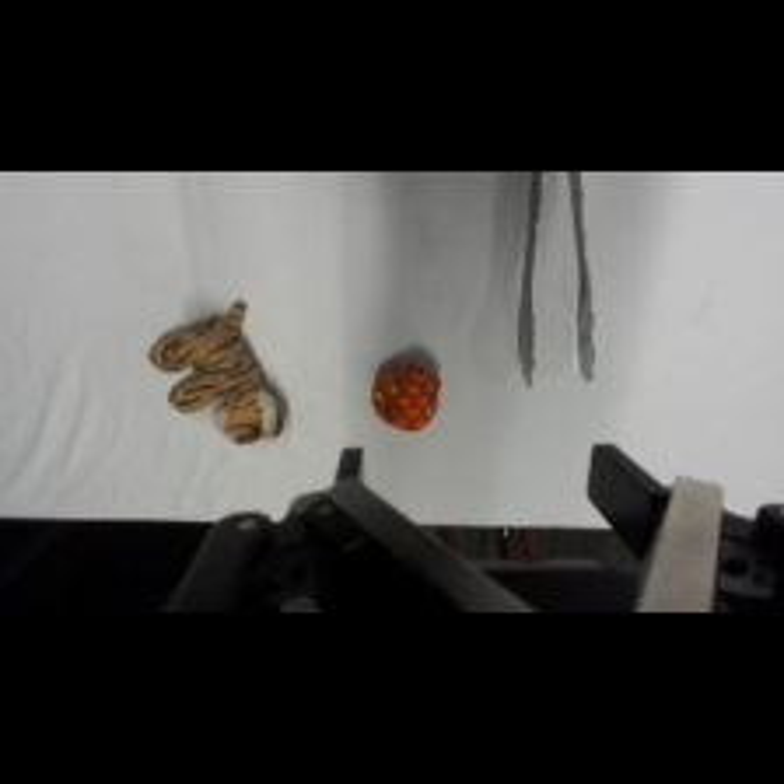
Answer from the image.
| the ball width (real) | 60 mm |
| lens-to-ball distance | 389 mm |
